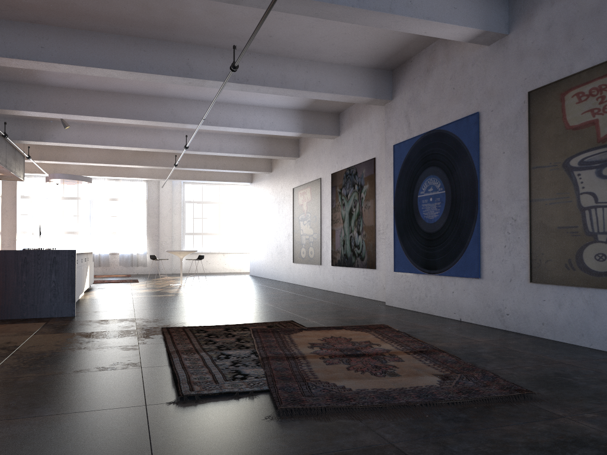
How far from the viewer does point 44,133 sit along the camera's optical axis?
39.9 feet

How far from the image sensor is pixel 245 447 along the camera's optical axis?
2.53 meters

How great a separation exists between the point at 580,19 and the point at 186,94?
7243 mm

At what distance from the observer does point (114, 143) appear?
41.6ft

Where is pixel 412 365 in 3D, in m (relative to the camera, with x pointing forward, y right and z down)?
(4.15, 0.69, 1.00)

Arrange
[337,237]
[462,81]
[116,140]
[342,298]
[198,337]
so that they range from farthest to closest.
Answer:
[116,140] → [337,237] → [342,298] → [462,81] → [198,337]

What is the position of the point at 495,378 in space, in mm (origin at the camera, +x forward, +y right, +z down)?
(3714, 1204, 986)

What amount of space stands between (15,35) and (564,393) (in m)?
7.56

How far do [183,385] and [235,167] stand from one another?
13.6 meters

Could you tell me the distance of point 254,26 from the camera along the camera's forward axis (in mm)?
7093

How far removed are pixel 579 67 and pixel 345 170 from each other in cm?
646

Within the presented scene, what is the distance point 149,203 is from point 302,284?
9.88m

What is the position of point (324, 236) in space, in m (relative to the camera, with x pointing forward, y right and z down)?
(12.48, -0.03, -0.07)

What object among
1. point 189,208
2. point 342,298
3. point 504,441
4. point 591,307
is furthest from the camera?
point 189,208

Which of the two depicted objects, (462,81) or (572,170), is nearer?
(572,170)

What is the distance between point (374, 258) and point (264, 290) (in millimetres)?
3552

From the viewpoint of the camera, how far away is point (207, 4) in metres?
6.44

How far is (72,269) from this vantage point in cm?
758

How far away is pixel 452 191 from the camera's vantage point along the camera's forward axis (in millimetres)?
7176

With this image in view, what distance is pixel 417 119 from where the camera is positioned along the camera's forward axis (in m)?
8.07

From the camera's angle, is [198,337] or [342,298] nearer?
[198,337]

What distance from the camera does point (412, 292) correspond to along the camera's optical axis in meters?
8.17

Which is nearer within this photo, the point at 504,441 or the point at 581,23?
the point at 504,441
